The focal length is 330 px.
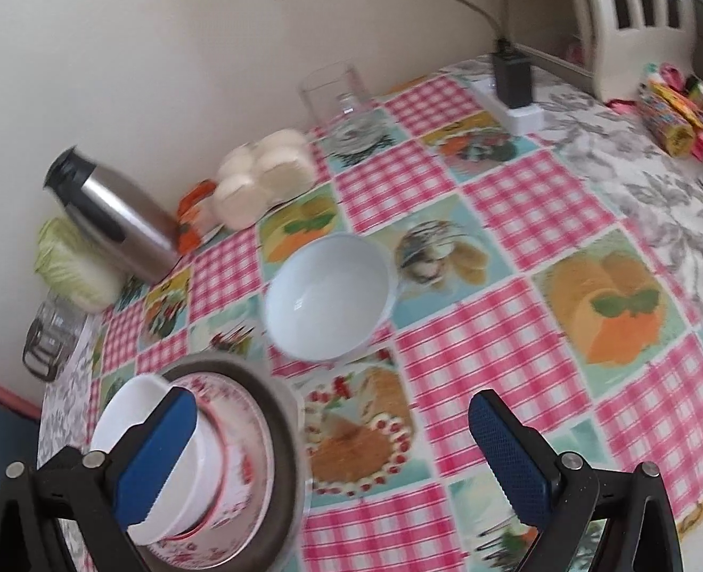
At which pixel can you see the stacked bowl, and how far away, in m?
(137, 408), 0.177 m

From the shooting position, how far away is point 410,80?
20.44 inches

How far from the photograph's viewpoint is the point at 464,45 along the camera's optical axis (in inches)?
18.66

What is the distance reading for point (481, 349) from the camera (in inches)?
9.20

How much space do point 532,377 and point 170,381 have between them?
0.32m

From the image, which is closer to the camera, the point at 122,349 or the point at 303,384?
the point at 303,384

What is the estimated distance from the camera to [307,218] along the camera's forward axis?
1.280 feet

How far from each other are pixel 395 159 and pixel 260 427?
334 mm

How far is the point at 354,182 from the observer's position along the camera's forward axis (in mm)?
391

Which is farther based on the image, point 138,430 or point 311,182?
point 311,182

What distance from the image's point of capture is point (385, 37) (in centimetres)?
44.9

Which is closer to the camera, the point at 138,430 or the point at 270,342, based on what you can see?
the point at 138,430

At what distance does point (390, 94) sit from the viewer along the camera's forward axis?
1.580 feet

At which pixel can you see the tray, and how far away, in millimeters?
(281, 451), 209 millimeters

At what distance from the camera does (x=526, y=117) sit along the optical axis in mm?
307

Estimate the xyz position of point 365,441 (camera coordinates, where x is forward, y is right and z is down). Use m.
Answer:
(0.232, 0.012, 0.120)

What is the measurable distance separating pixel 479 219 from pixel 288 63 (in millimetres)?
417

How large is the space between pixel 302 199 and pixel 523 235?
0.28 meters

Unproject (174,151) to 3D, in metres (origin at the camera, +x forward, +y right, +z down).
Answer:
(0.509, -0.324, -0.254)
